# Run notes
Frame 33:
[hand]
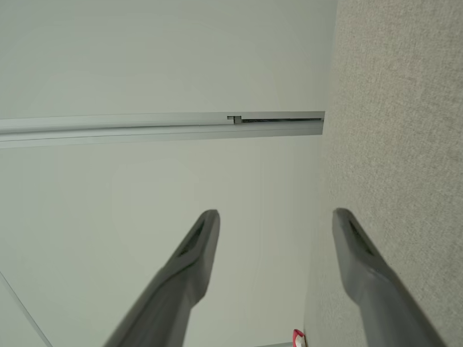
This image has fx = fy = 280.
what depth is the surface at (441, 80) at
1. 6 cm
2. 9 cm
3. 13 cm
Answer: 3. 13 cm
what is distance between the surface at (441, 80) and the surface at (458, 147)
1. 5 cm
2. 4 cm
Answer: 2. 4 cm
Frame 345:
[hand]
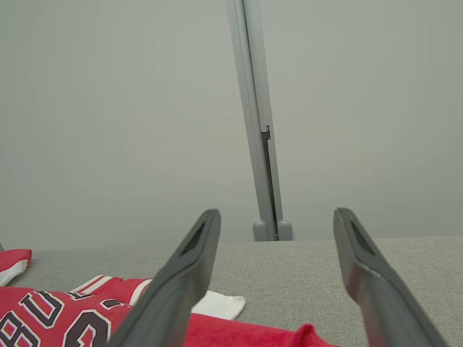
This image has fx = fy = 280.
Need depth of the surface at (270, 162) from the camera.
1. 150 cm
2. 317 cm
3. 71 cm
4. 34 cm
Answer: 3. 71 cm
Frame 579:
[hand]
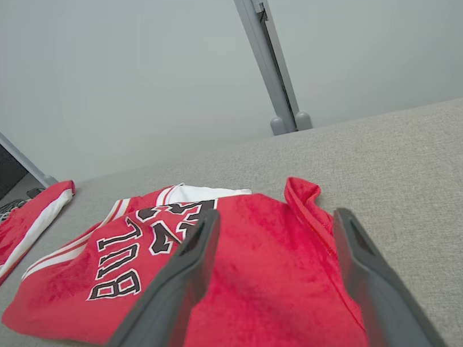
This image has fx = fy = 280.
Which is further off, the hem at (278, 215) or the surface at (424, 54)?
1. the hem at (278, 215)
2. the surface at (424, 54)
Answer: 2. the surface at (424, 54)
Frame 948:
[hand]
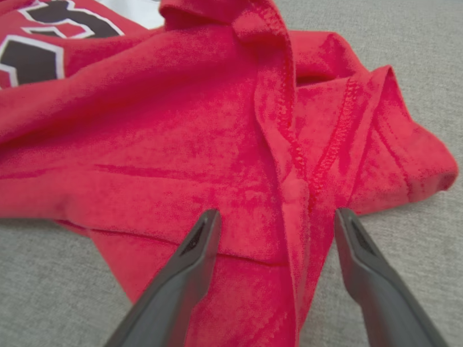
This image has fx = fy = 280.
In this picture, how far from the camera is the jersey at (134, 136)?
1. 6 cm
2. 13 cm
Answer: 2. 13 cm
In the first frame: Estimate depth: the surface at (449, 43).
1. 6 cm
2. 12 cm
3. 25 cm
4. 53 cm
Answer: 2. 12 cm
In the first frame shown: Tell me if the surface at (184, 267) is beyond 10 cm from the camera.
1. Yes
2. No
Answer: 2. No
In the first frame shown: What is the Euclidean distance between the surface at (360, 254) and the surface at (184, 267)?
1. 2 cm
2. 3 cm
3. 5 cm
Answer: 3. 5 cm
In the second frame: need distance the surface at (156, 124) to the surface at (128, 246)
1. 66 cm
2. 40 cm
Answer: 2. 40 cm
